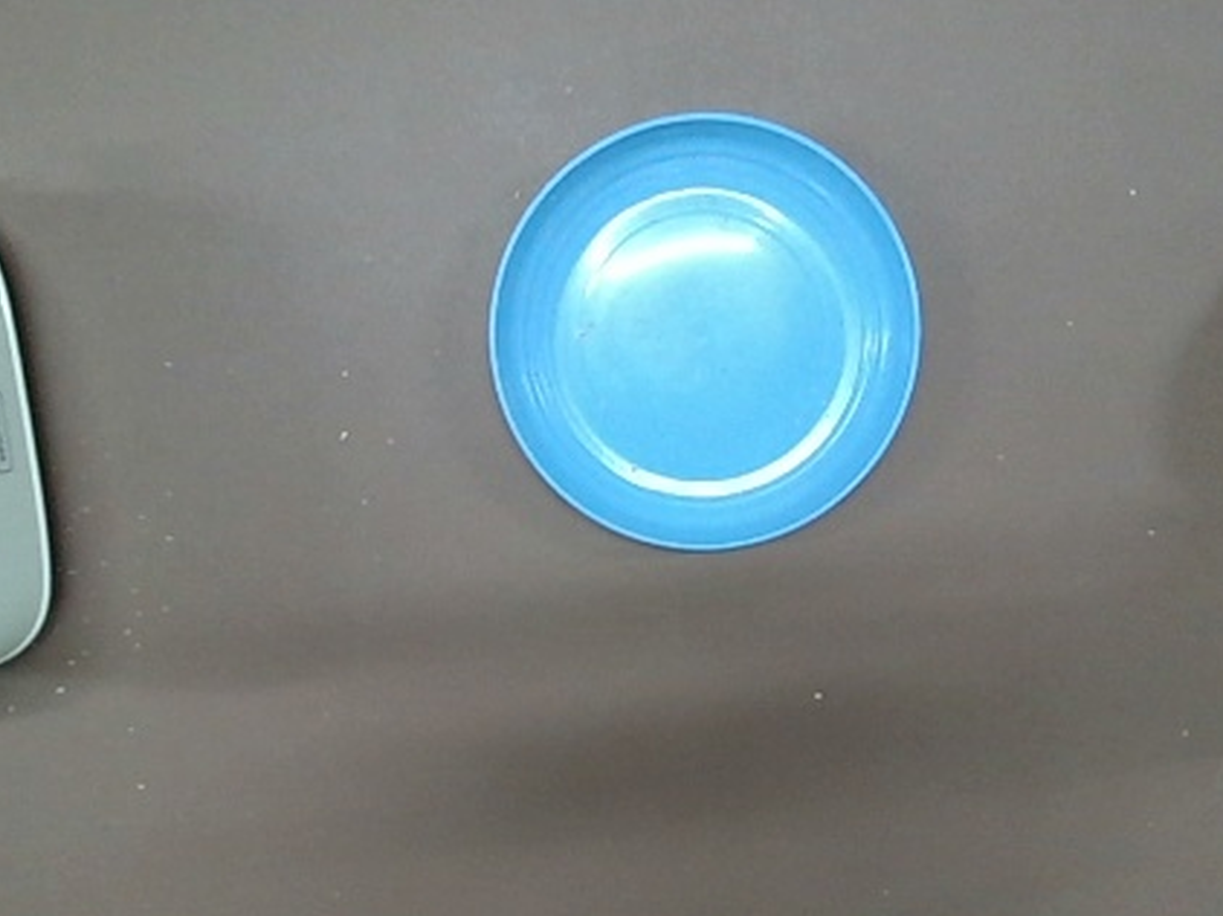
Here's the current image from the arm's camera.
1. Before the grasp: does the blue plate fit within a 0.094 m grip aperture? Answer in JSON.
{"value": false}
